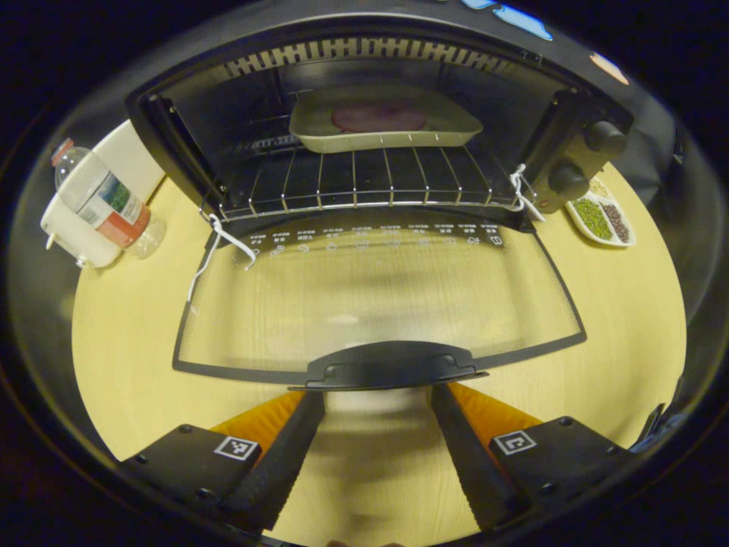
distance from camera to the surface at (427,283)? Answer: Around 193 millimeters
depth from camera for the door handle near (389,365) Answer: Around 122 millimeters
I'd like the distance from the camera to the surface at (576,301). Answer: Around 176 millimeters
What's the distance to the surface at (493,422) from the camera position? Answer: Around 80 millimeters
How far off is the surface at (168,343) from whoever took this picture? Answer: Around 176 millimeters
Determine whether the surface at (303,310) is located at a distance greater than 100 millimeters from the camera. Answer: Yes
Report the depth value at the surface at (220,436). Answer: Around 65 millimeters
